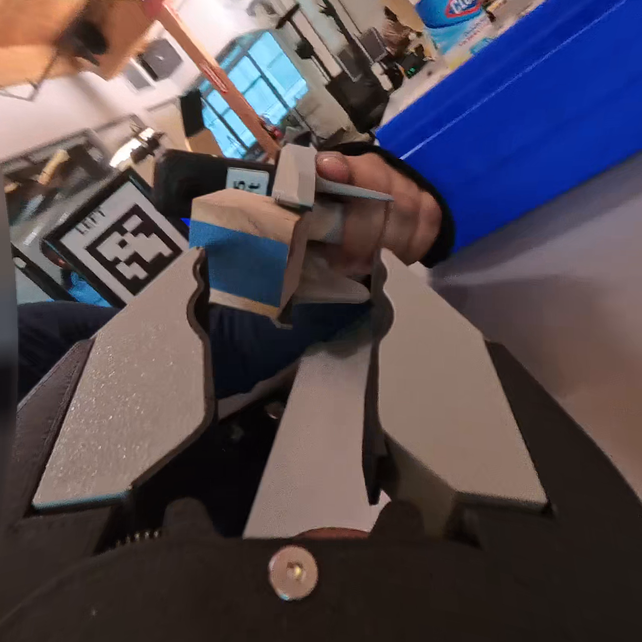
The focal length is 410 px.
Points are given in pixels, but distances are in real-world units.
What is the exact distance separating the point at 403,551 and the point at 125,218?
96.4 cm

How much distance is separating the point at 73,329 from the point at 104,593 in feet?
1.433

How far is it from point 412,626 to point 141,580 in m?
0.031

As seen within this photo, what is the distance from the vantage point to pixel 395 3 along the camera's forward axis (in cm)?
151.5

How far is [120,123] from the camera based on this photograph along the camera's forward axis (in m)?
4.618

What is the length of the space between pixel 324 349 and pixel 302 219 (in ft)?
0.846

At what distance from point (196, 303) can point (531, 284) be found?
0.250 metres

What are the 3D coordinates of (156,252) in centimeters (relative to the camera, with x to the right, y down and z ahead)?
(-38.2, -16.1, 90.4)

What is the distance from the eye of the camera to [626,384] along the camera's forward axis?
0.198m

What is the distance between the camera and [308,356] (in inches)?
16.32

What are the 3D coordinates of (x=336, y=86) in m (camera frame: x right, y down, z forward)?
(0.132, -2.410, 4.031)

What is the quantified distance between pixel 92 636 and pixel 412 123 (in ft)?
1.764

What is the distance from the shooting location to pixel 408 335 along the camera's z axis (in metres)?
0.096

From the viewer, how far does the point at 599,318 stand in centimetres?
23.2

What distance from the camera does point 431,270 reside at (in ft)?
1.254

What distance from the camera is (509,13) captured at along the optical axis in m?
1.160

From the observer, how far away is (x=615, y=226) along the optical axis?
275 millimetres

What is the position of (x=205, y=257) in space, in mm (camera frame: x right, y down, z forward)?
(-36, -20, 121)
